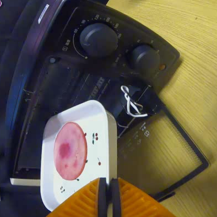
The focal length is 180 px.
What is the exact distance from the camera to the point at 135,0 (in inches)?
14.32

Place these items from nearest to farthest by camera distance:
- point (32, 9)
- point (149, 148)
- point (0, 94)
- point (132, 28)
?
point (132, 28), point (149, 148), point (32, 9), point (0, 94)

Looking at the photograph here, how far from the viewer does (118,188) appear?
122mm

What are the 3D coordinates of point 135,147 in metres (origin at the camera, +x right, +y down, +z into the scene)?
(0.046, 0.075, 0.295)

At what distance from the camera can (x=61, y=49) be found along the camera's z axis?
15.8 cm

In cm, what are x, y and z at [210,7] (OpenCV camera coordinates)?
(15.7, -17.9, 20.4)

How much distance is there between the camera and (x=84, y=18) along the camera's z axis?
14.5 centimetres

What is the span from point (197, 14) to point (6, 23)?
0.597 meters

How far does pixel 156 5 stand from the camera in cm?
30.2

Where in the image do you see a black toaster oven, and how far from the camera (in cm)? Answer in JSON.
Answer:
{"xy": [95, 65], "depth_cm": 18.6}

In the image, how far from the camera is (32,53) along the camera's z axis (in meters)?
0.161

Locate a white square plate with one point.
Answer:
[98,121]

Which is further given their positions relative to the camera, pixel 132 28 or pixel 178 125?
pixel 178 125

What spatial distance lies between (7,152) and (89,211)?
0.663 ft

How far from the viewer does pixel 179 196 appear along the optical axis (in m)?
0.210

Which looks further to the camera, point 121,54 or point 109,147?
point 121,54

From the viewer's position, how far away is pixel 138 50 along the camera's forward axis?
0.186 m

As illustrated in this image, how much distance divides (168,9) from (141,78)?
190mm

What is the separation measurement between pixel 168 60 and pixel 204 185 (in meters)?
0.191
